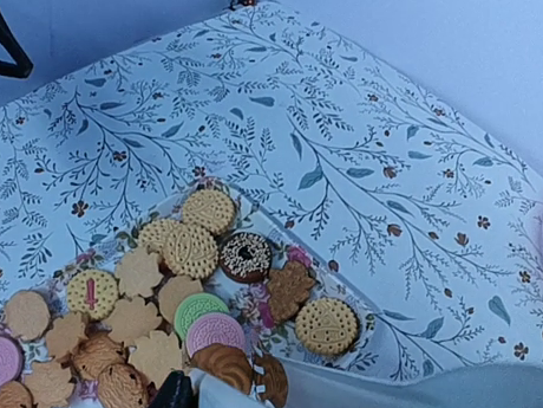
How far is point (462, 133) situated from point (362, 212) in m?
0.203

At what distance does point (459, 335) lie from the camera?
0.314 metres

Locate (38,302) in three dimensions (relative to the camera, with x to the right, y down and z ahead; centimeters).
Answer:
(-18.6, 8.2, 28.1)

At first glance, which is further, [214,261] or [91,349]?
[214,261]

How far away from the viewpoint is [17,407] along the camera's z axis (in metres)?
0.227

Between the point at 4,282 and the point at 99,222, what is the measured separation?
0.359 ft

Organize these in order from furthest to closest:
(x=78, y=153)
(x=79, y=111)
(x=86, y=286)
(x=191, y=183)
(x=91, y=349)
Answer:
1. (x=79, y=111)
2. (x=78, y=153)
3. (x=191, y=183)
4. (x=86, y=286)
5. (x=91, y=349)

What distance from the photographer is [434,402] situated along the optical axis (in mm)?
242

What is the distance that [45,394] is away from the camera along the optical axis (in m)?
0.241

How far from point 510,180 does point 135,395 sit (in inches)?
17.80

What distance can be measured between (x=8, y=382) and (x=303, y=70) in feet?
1.608

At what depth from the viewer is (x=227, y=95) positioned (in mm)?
479

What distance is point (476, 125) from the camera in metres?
0.485

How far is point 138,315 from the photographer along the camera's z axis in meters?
0.288

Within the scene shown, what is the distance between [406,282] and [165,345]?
8.31 inches

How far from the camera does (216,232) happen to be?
34.7cm

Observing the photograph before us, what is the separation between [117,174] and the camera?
392mm

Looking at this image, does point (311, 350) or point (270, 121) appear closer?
point (311, 350)

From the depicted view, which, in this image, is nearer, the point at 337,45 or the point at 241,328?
the point at 241,328

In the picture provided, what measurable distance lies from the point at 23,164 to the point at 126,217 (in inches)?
6.01

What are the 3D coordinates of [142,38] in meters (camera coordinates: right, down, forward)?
(-0.219, -0.280, 0.620)

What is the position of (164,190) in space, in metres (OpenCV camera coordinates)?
(-0.104, -0.012, 0.384)

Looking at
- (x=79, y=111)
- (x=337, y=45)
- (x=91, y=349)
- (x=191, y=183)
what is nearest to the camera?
(x=91, y=349)
